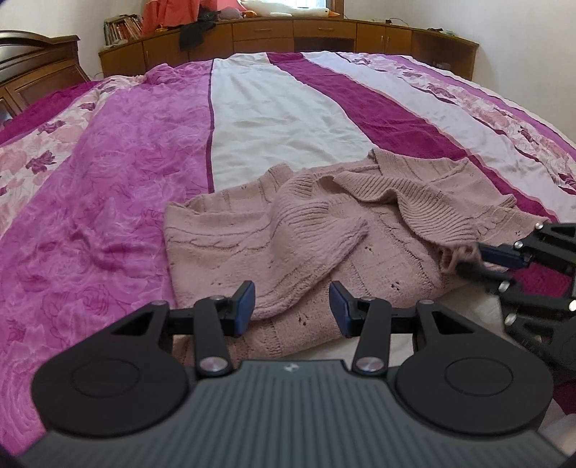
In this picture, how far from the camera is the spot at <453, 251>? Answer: 19.3cm
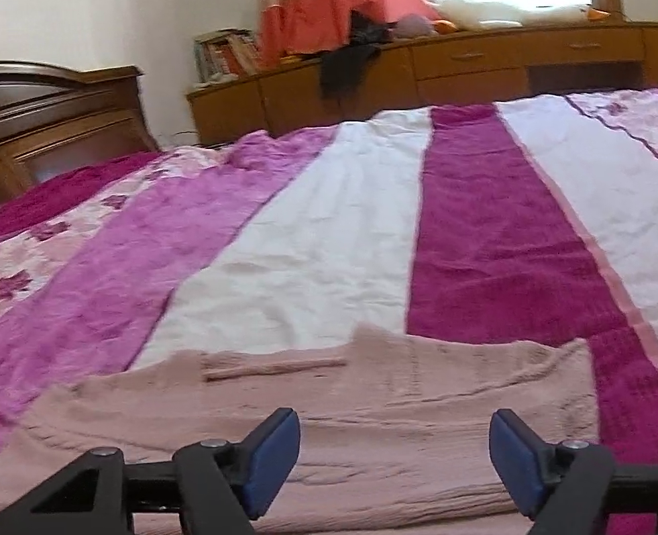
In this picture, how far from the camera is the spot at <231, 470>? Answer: 9.3cm
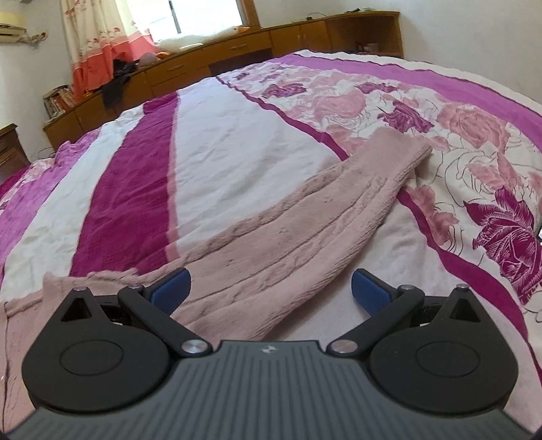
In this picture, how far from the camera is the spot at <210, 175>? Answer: 32.3cm
